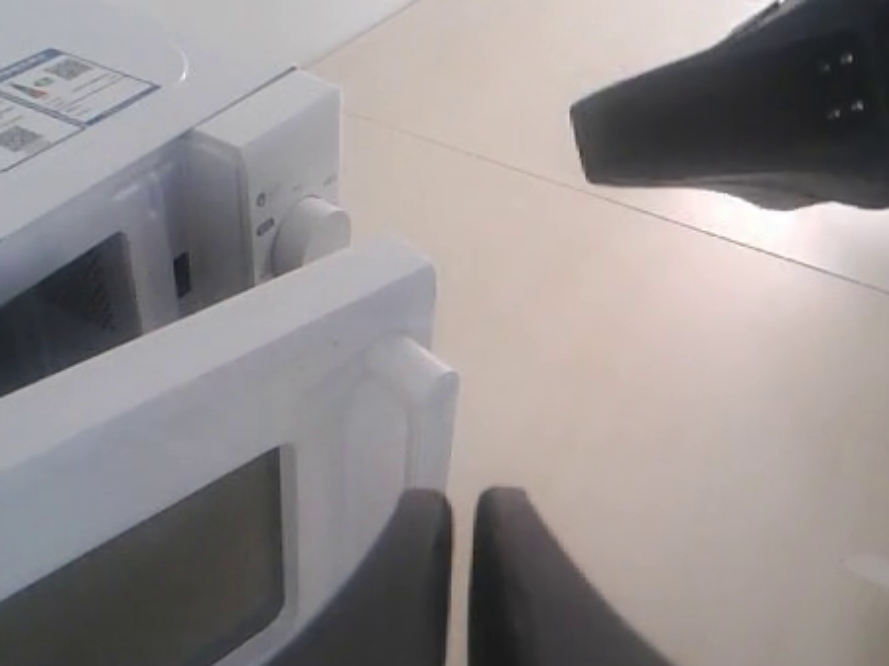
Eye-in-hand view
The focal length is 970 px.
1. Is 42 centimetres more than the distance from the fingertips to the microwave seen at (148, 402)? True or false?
True.
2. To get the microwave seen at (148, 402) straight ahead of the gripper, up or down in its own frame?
Down.
